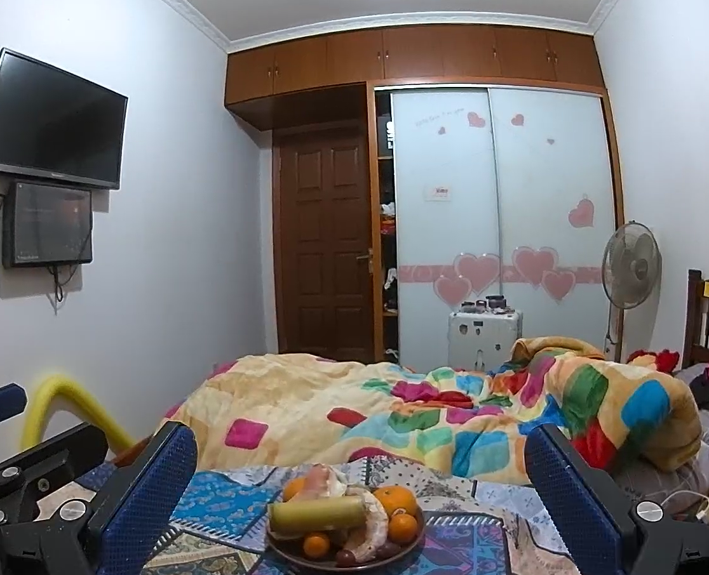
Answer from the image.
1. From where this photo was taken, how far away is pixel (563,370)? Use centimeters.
about 84.8 cm
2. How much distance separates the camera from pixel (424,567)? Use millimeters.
about 346 mm
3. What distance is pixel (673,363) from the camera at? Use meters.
about 1.085 m
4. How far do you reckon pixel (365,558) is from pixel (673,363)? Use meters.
about 1.387 m
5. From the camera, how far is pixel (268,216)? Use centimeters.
about 311.4 cm
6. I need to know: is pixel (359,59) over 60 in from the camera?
yes
